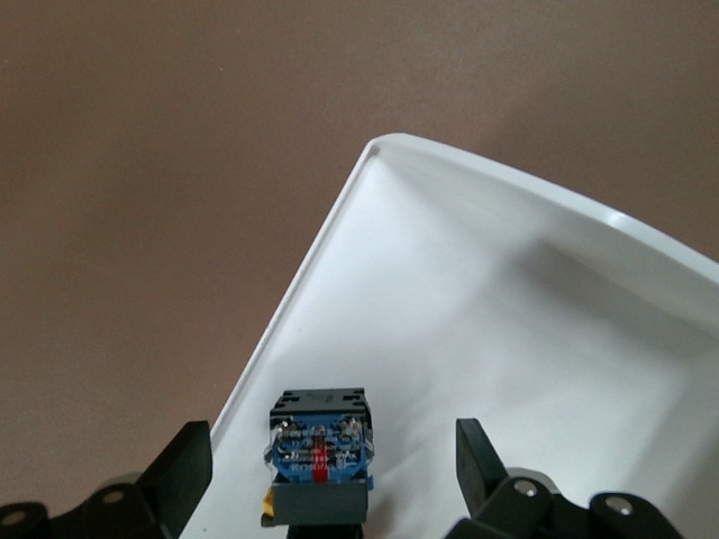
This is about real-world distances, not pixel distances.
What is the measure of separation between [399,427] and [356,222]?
0.301 feet

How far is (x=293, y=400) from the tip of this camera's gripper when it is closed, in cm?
1.9

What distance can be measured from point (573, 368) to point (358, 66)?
0.242 metres

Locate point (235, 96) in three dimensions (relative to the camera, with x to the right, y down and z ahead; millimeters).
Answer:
(-91, -126, 310)

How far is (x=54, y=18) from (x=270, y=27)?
0.153 meters

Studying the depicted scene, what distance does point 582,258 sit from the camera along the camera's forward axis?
166mm

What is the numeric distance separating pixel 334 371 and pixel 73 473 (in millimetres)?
273

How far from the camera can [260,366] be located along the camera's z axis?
0.192 metres

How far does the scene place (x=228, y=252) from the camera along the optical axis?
0.317 meters

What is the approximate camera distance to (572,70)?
0.308 m

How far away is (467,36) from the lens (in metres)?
0.307

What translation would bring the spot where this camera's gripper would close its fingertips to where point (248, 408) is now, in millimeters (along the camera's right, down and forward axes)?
(-39, 1, 27)

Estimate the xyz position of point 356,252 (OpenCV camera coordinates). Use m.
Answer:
(-0.002, -0.008, 0.191)

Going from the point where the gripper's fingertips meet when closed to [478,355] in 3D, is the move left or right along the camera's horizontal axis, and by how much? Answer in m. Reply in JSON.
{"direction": "right", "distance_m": 0.062}

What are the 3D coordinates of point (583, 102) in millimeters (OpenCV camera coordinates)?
(159, -121, 309)

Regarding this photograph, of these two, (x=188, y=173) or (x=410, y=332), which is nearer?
(x=410, y=332)

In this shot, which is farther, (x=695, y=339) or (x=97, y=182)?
(x=97, y=182)

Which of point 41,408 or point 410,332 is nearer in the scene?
point 410,332

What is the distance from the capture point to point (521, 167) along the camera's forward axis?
311 mm

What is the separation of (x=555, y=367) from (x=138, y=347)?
0.934 feet

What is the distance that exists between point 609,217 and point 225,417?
167mm

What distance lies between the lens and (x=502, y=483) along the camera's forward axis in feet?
0.362

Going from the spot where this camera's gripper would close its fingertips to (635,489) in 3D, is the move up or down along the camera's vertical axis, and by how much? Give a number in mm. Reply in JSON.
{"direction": "down", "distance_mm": 31}

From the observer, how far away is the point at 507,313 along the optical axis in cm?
18.9

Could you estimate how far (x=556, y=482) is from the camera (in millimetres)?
188
